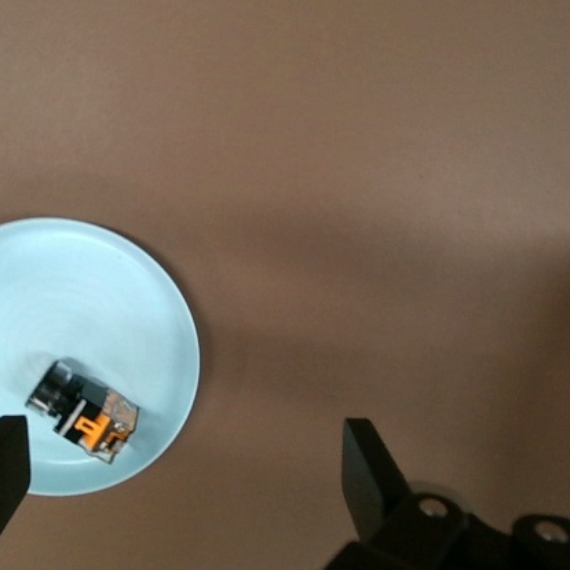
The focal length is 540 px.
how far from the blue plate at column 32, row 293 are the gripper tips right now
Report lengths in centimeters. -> About 21.8 cm.
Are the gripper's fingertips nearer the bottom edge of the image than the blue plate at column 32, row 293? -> Yes.
